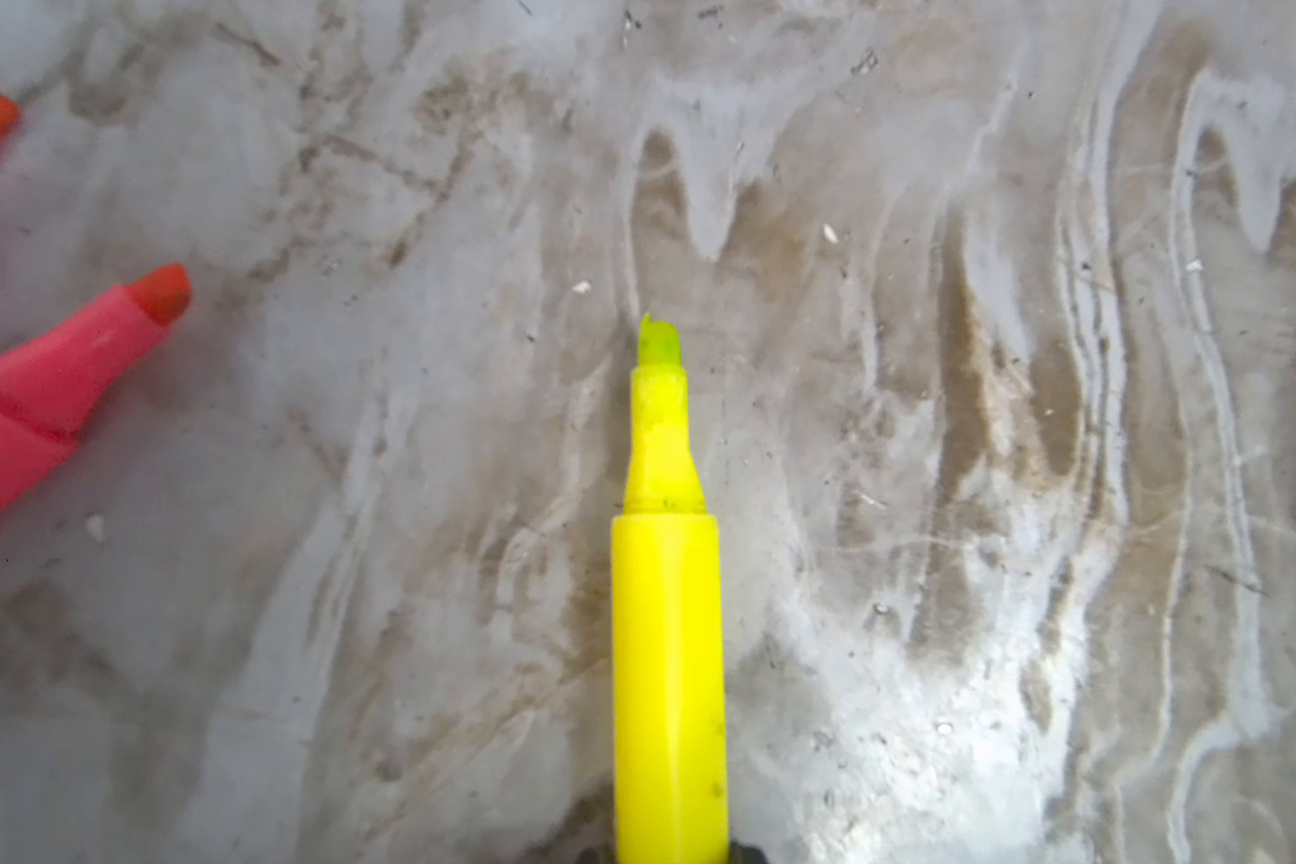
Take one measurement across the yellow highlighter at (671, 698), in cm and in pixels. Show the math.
True size ≈ 1.4 cm
Edge pixels: (615, 700), (723, 698)
Size in pixels = √((723 - 615)² + (700 - 698)²) = 108 px
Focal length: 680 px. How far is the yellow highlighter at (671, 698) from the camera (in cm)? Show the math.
Depth = focal length × true size / size in pixels = 680 × 1.4 / 108 = 8.8 cm
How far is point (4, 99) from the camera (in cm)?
10.0
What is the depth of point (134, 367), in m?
0.099
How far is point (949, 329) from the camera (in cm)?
11.0
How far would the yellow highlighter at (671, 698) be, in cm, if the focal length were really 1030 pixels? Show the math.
Depth = focal length × true size / size in pixels = 1030 × 1.4 / 108 = 13.4 cm
